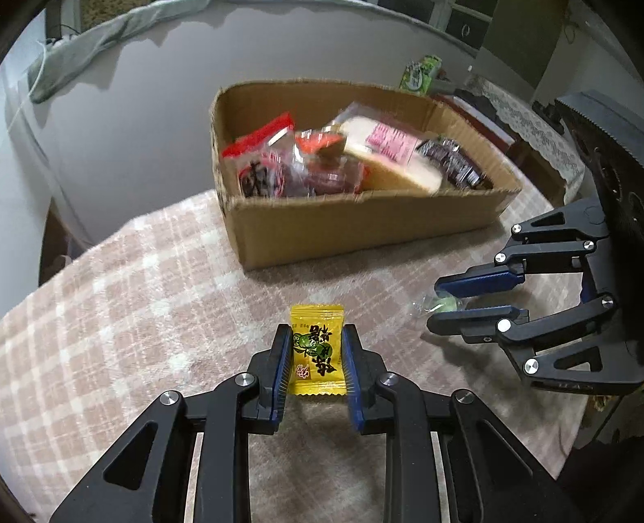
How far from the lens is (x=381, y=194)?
0.395 ft

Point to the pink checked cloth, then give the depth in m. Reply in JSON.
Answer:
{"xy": [137, 290], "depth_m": 0.135}

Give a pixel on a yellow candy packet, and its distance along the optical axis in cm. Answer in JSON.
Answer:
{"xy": [317, 348], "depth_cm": 11.6}

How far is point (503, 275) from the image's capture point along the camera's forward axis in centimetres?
11.6

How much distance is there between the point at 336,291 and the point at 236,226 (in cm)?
7.7

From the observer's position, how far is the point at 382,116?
206mm

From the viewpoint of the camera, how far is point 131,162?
42.7cm

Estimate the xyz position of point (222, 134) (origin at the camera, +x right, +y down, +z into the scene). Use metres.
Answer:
(-0.076, -0.099, 0.165)

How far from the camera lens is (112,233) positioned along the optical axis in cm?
52.3

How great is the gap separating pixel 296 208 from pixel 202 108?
53.7 cm

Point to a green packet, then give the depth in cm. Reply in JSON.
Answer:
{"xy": [419, 75], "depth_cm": 62.9}

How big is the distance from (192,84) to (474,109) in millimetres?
933

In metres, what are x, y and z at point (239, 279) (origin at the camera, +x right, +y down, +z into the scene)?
(-0.052, 0.012, 0.154)

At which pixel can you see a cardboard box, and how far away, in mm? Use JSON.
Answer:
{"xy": [362, 223], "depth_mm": 142}

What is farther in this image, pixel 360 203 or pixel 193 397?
pixel 360 203

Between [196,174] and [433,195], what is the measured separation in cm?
63.5

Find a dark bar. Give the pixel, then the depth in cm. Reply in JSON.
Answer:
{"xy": [453, 163], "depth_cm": 18.0}

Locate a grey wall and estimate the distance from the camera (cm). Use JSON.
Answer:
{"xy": [137, 97], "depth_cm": 32.6}

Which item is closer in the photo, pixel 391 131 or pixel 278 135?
pixel 278 135

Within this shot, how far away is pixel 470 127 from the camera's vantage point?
217 mm

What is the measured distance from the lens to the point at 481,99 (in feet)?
2.614

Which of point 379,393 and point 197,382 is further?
point 197,382

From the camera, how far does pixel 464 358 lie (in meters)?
0.148
